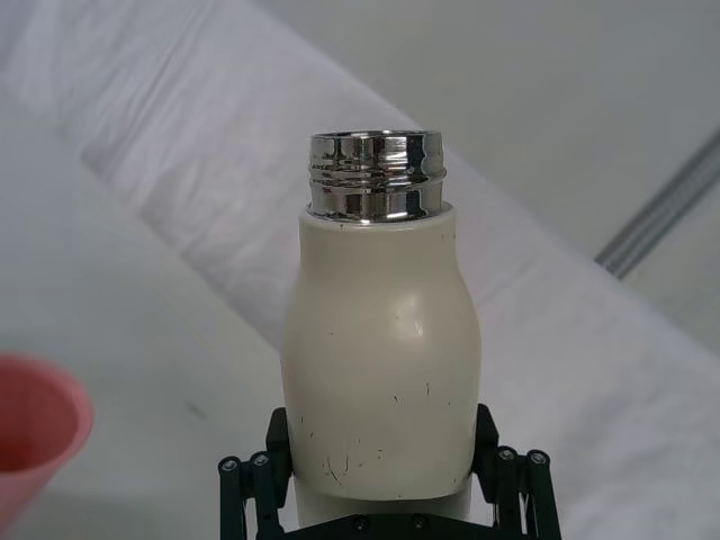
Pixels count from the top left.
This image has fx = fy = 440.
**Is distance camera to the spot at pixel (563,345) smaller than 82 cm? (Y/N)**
Y

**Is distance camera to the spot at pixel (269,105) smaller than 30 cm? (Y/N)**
N

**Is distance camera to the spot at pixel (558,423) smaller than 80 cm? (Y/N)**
Y

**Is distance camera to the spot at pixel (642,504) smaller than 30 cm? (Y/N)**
N

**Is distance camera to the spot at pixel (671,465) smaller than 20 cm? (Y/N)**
N

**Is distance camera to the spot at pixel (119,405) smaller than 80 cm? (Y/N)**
Y

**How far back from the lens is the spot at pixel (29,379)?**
The camera is 21.9 cm from the spot at pixel (29,379).

